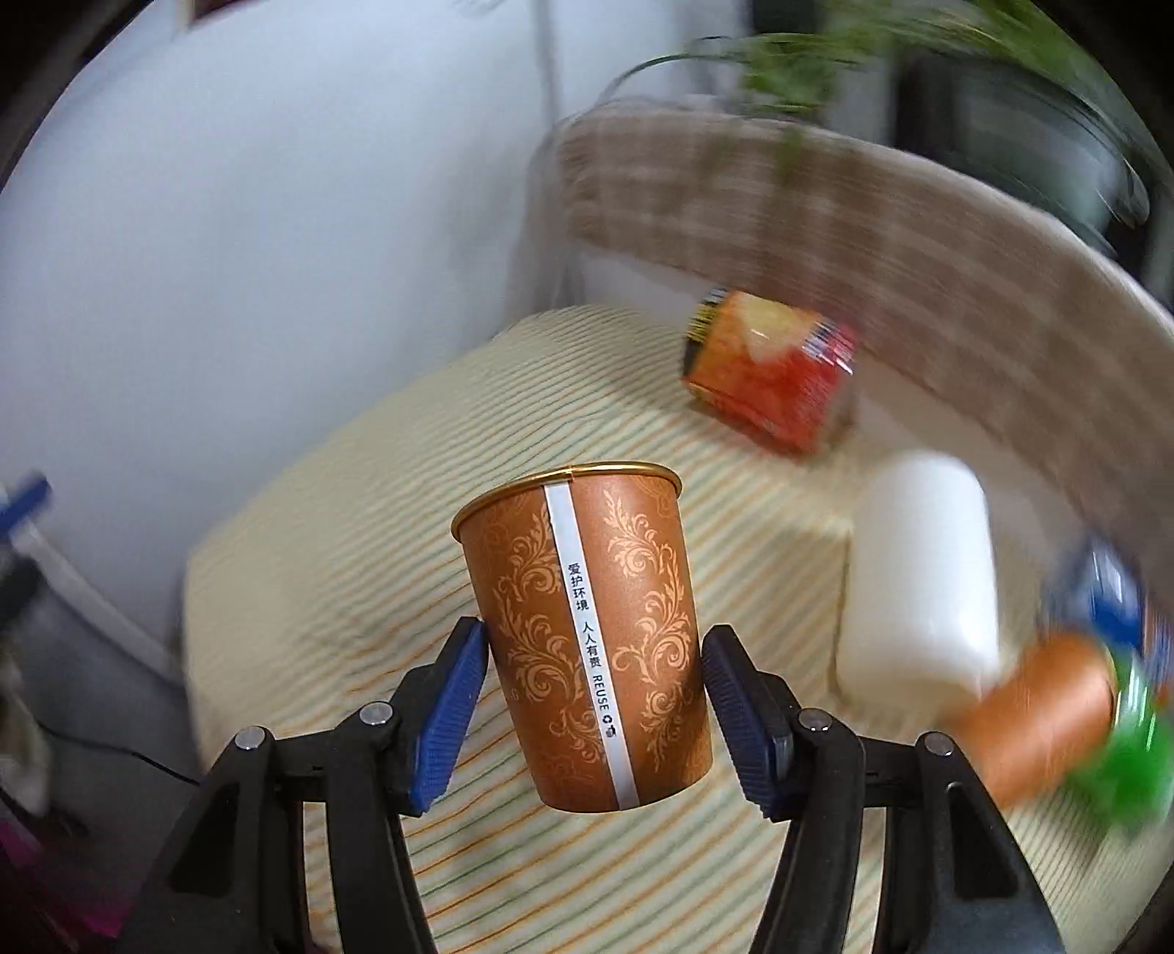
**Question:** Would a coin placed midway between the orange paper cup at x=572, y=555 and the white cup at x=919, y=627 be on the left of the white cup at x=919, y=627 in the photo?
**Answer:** Yes

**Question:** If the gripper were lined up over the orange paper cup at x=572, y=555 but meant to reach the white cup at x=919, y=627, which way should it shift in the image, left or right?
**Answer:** Right

